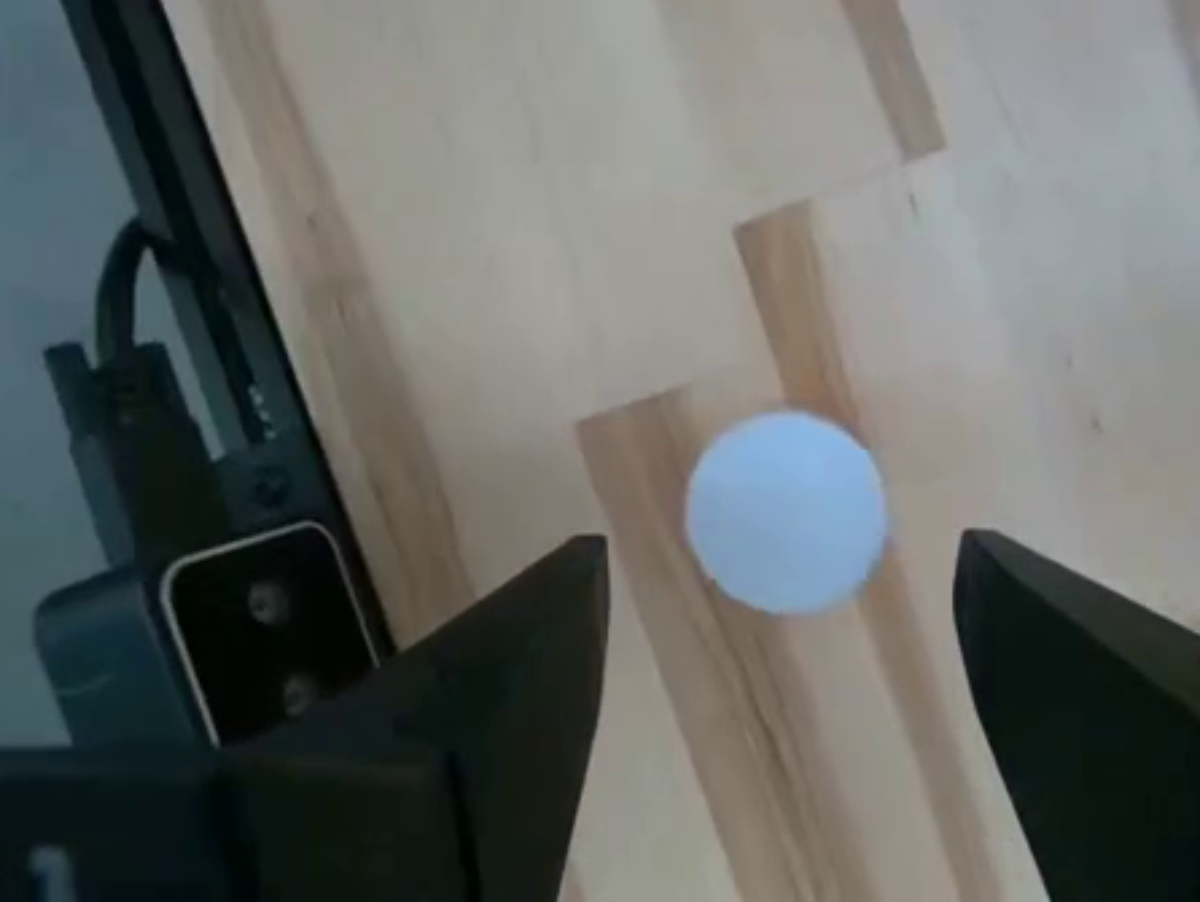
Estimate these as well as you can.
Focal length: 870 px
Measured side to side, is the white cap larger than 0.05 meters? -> nope
